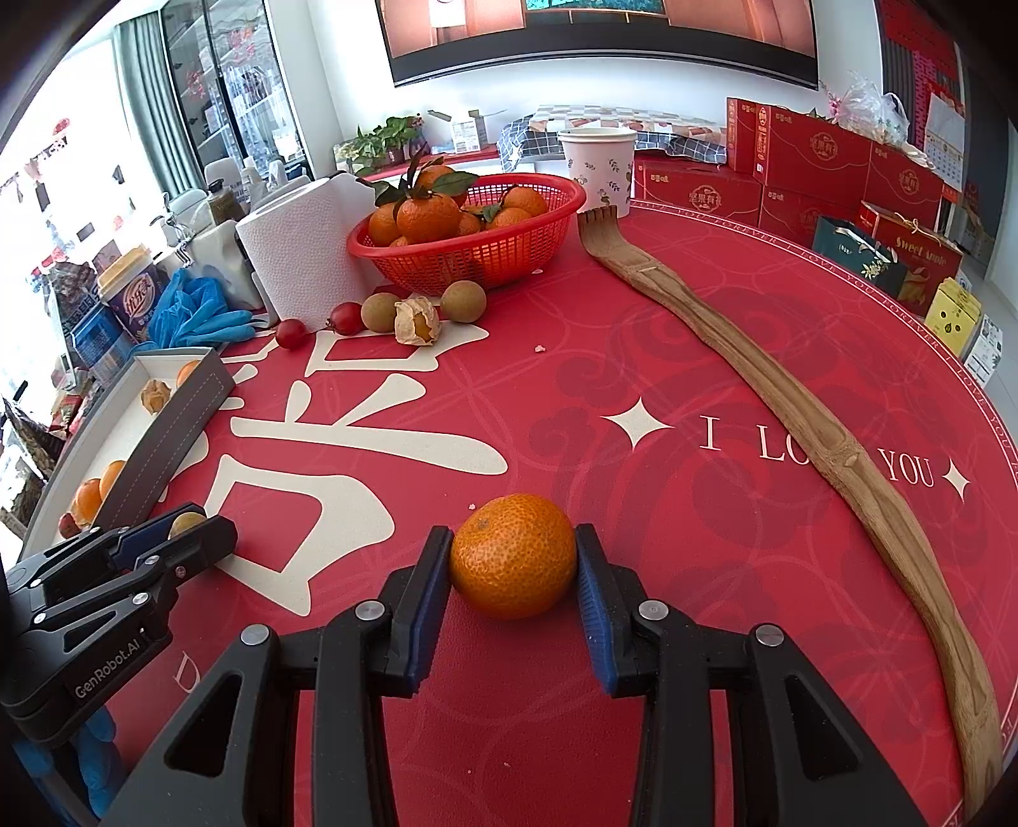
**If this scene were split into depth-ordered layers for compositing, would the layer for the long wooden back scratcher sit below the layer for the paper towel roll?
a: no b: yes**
a

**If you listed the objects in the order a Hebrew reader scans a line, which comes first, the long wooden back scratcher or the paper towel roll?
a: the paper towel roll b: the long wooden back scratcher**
b

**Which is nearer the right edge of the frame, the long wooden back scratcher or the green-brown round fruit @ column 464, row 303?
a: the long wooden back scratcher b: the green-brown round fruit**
a

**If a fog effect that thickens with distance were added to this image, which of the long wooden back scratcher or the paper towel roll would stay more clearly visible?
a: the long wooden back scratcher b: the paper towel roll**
a

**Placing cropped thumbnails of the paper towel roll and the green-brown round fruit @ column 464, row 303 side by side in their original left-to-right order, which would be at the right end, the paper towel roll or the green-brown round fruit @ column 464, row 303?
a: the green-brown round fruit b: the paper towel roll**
a

